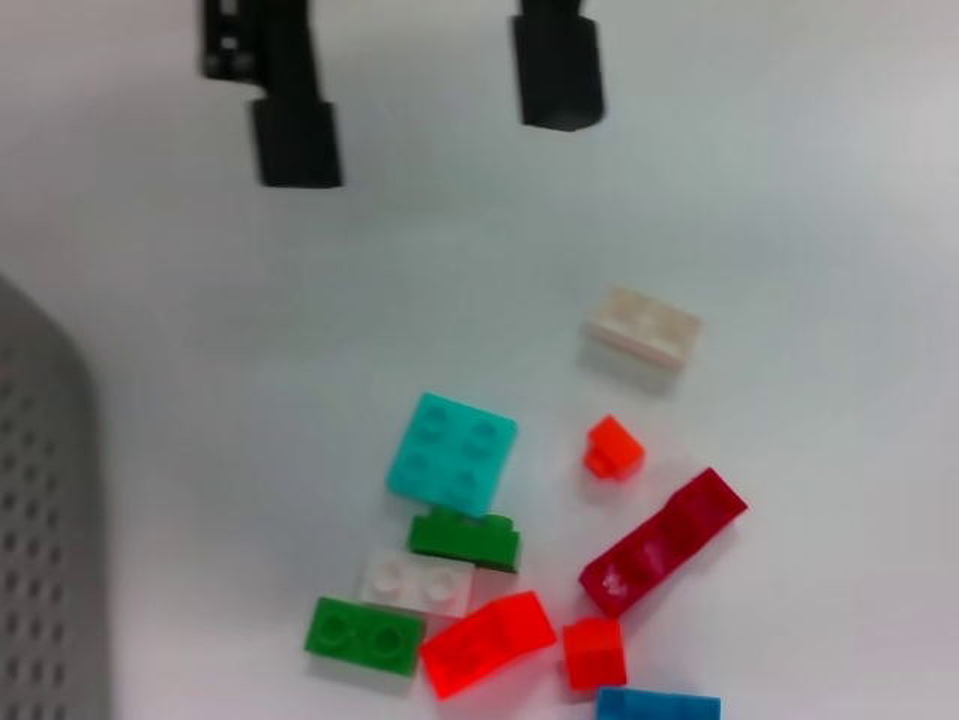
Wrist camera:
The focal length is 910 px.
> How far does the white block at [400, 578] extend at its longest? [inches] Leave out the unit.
1.2
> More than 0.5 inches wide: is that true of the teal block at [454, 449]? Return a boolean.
true
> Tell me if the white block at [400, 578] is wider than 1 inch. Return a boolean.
false
